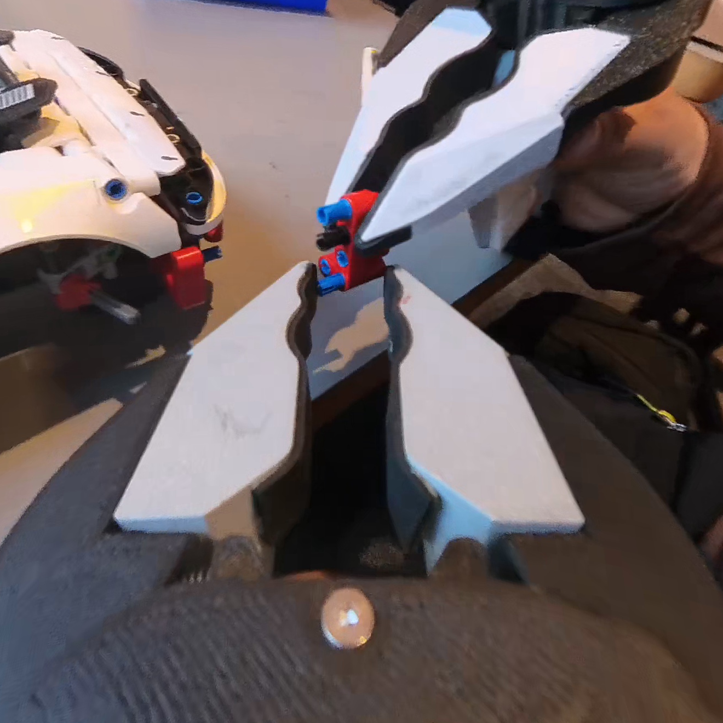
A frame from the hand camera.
Query: I want to know how far the spot at (53,522) is from the camera.
A) 0.131 m
B) 0.033 m
C) 0.016 m
D) 0.065 m
Result: D) 0.065 m
Query: I want to know how far the spot at (17,131) is from the camera.
A) 0.111 m
B) 0.053 m
Result: A) 0.111 m
Query: I want to know how far the spot at (358,231) is from the camera.
A) 0.069 m
B) 0.042 m
C) 0.189 m
D) 0.115 m
Result: D) 0.115 m
